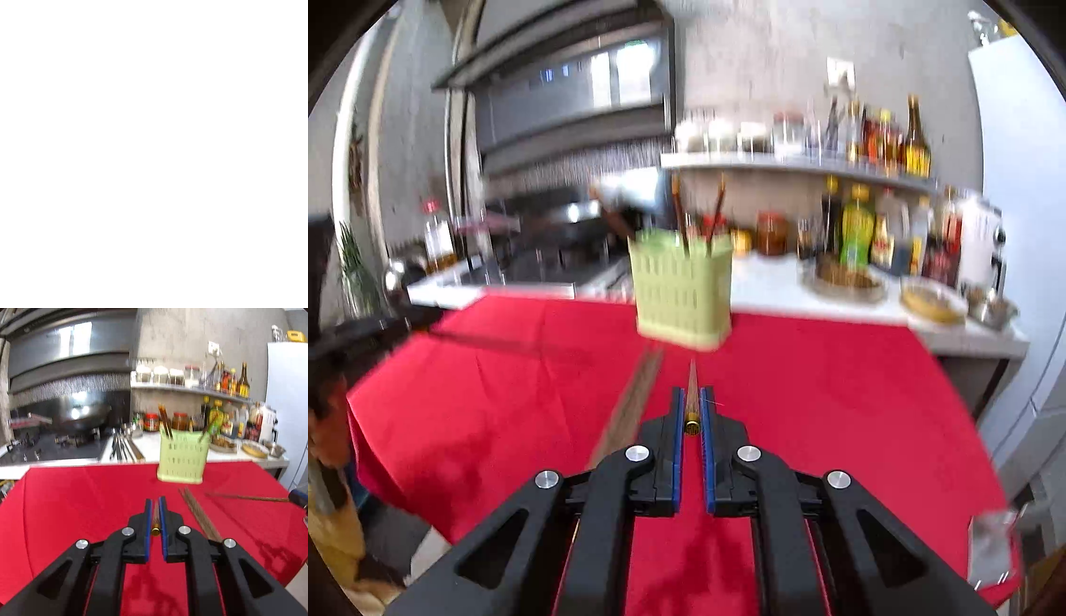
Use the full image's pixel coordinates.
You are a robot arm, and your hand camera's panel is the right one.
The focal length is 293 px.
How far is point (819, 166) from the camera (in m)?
0.613
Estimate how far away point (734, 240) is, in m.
0.837
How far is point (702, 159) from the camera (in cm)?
68.0
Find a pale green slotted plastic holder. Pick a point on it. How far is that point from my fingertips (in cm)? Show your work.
Where the fingertips would meet: pixel (692, 404), depth ≈ 12.9 cm
Pale green slotted plastic holder: pixel (680, 295), depth ≈ 39.7 cm
Ahead = object depth − fingertip depth = 39.7 − 12.9 = 26.8 cm
Right of the fingertips ≈ -1.4 cm
Down from the fingertips ≈ -7.5 cm
Distance = √(ahead² + right² + down²) = √(26.8² + (-1.4)² + (-7.5)²) = 27.9 cm
